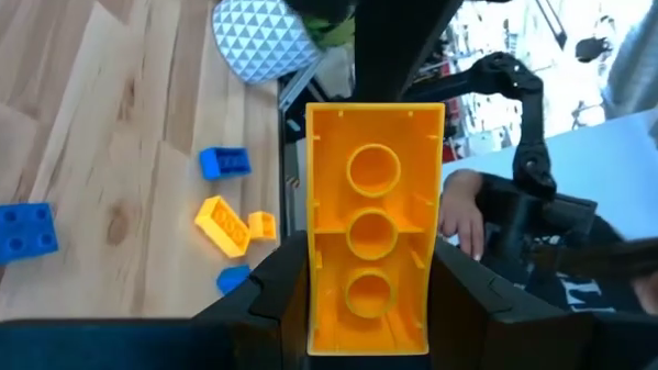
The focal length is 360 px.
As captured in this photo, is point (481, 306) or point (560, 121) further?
point (560, 121)

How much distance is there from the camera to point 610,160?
10.331ft

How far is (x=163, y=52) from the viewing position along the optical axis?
0.39 m

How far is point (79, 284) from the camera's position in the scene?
0.813 feet

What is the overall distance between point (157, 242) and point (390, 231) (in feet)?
0.93

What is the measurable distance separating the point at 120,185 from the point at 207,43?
257 mm

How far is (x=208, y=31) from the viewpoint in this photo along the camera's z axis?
48.4 cm

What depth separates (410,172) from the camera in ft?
0.30

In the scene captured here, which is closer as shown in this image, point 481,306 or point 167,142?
point 481,306

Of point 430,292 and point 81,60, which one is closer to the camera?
point 430,292

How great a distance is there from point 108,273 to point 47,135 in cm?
11.0

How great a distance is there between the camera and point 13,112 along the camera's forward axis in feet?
0.78

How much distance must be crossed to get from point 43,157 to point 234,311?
0.27 meters

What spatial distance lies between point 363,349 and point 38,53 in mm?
316

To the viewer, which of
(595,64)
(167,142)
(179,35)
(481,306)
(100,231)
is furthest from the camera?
(595,64)

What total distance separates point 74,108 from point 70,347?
0.31 meters

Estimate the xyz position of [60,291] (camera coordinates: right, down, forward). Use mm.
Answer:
(-179, 71, 236)

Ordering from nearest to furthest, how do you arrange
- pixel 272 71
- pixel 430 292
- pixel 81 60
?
pixel 430 292 < pixel 81 60 < pixel 272 71

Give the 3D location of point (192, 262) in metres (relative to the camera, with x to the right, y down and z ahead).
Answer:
(-0.134, 0.077, 0.349)

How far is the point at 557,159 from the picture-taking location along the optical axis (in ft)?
10.98

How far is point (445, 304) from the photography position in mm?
77

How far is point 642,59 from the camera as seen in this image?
3.01m

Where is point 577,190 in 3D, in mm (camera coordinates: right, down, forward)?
(2249, 50, 3183)
